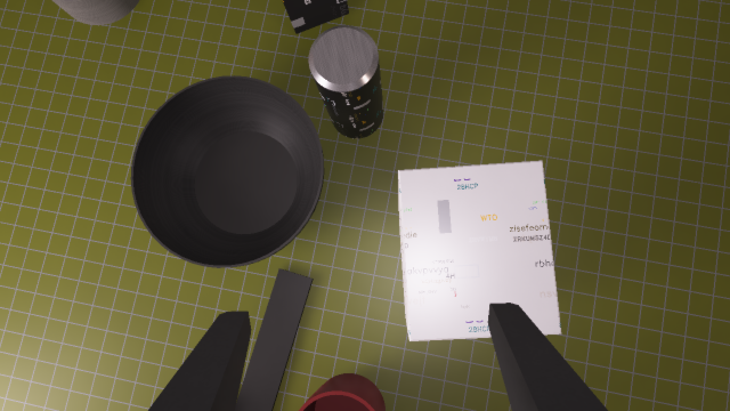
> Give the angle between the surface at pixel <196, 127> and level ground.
52°
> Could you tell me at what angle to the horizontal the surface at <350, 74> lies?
0°
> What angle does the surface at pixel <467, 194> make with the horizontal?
0°
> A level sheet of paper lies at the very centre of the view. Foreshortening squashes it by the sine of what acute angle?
80°
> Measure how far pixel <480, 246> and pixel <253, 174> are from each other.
299 millimeters
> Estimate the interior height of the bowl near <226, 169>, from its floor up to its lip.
58 millimeters
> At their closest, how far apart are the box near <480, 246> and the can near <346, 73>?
88 millimeters
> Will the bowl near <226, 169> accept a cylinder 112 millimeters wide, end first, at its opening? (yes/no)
yes
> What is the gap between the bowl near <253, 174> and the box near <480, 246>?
70 millimeters
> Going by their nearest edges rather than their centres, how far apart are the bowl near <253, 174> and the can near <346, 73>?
17 millimeters
